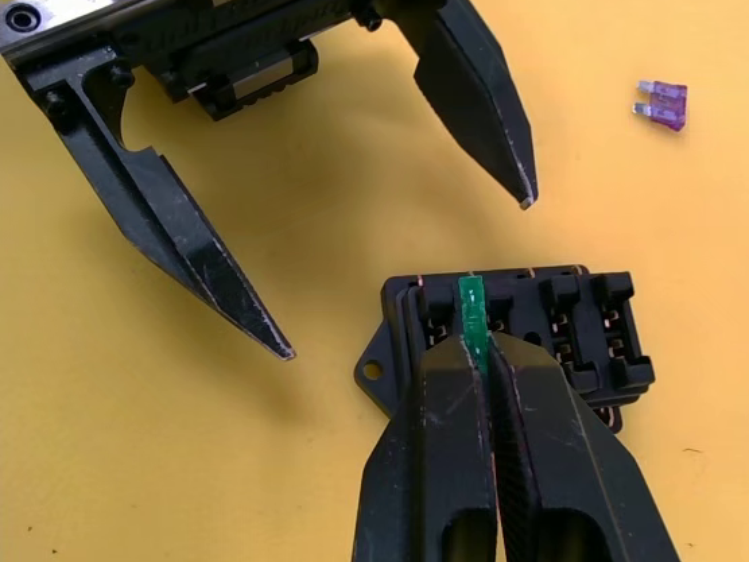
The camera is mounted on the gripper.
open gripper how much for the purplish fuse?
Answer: About 1.8 centimetres across.
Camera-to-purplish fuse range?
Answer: That's 18.4 centimetres.
